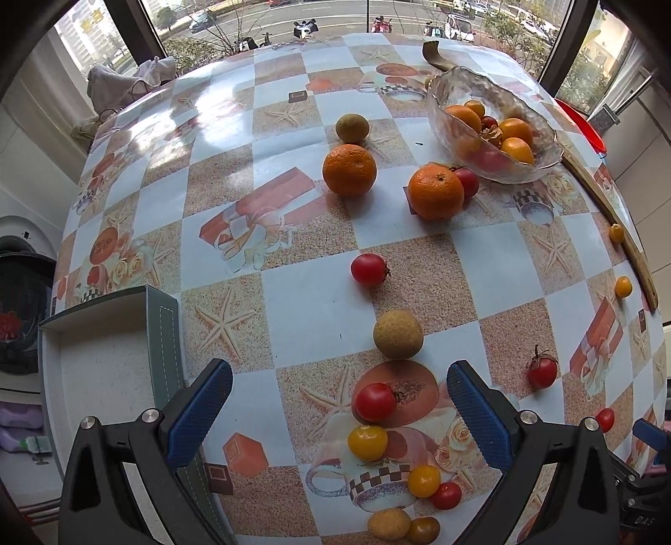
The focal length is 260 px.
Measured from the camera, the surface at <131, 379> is 14 centimeters away.
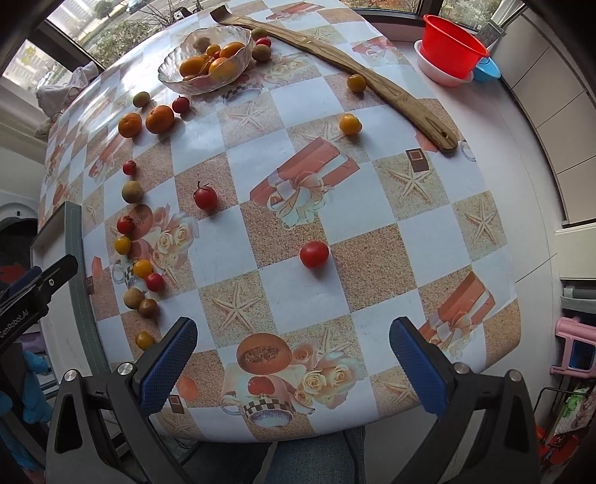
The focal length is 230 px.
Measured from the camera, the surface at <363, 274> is 19 centimeters away.
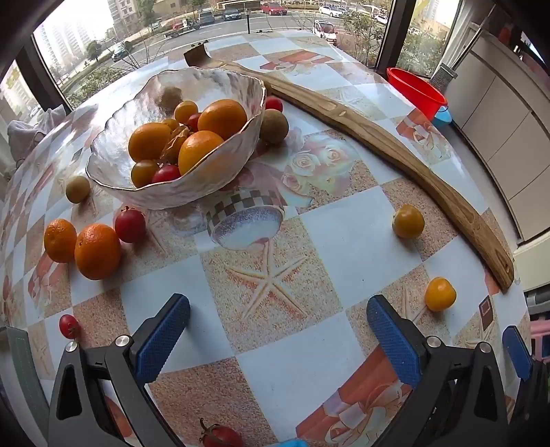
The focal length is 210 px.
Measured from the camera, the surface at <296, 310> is 11 centimeters away.
